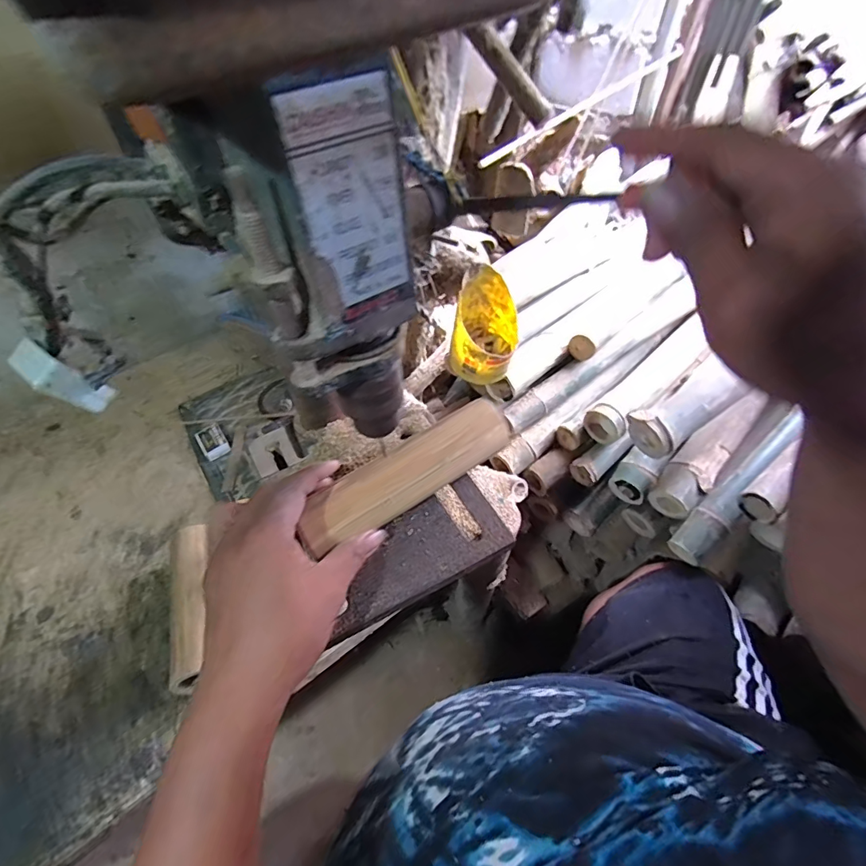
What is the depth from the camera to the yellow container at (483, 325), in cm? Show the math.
Edges: (492, 267), (471, 384)
Physical span parallel to the image plane ≈ 16.5 cm
Apparent span = sqrt((492 - 471)^2 + (384 - 267)^2) = 119 px
Focal length ≈ 460 px
Depth = focal length * physical span / apparent span = 460 * 16.5 / 119 = 63.8 cm
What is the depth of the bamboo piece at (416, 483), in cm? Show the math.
Edges: (299, 540), (503, 413)
Physical span parallel to the image plane ≈ 18.6 cm
Apparent span = sqrt((503 - 299)^2 + (540 - 413)^2) = 240 px
Depth = focal length * physical span / apparent span = 460 * 18.6 / 240 = 35.6 cm
